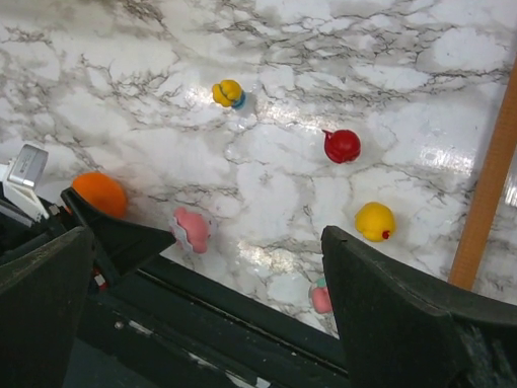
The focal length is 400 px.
When the pink toy located at (321, 300) and the orange ball are compared by distance to the camera, the closer is the pink toy.
Side to side, the width of the yellow toy located at (375, 219) is about 4 cm.
The distance between the lens and the yellow toy located at (375, 219) is 38 cm.
